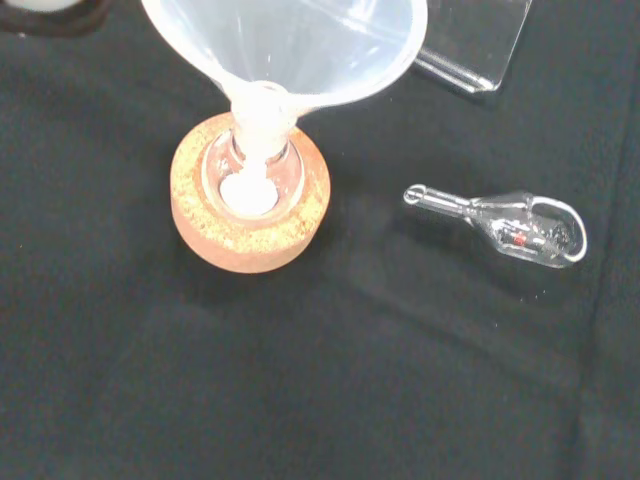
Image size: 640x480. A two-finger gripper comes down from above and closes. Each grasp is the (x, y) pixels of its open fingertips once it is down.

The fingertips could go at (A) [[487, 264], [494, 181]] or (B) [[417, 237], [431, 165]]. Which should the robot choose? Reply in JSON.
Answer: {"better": "A", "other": "off_balance"}

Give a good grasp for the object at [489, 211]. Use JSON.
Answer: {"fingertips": [[486, 258], [497, 185]]}

